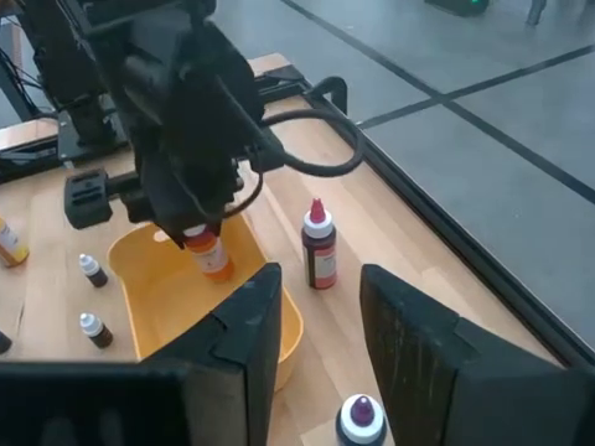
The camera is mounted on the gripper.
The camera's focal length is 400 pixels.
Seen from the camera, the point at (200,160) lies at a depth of 0.251 m.
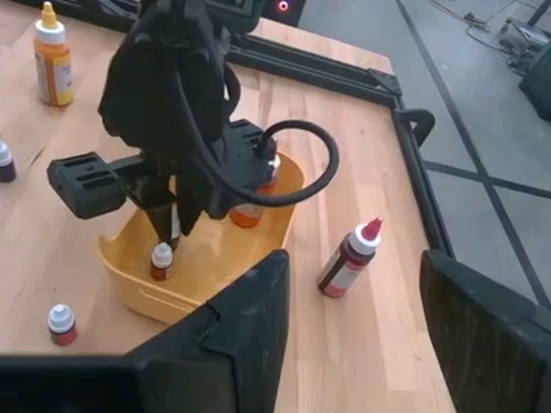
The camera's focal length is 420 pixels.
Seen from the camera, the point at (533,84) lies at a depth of 3.388 m.
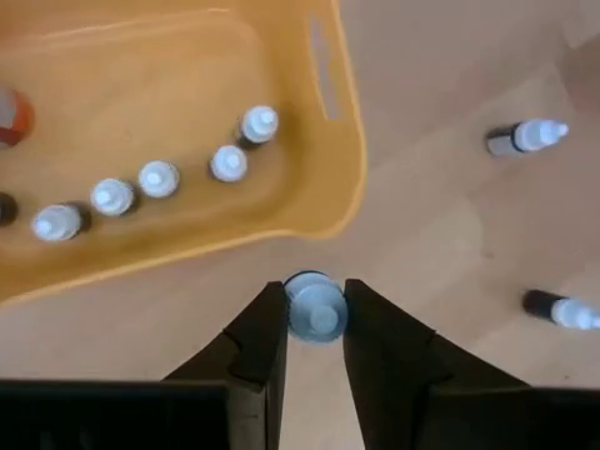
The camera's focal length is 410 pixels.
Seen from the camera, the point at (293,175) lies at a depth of 0.235 m.
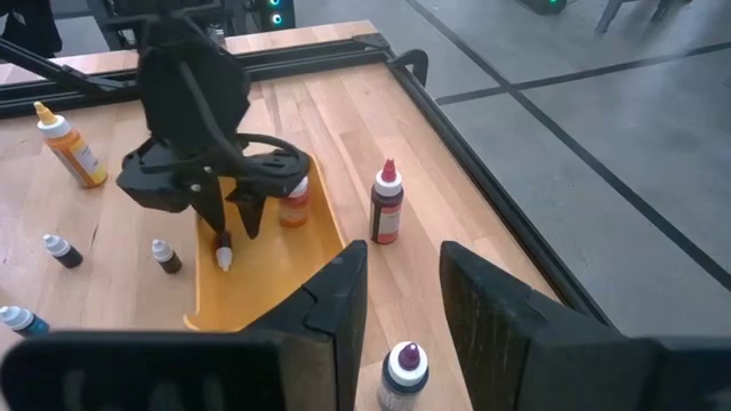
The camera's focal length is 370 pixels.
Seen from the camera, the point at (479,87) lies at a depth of 2.275 m.
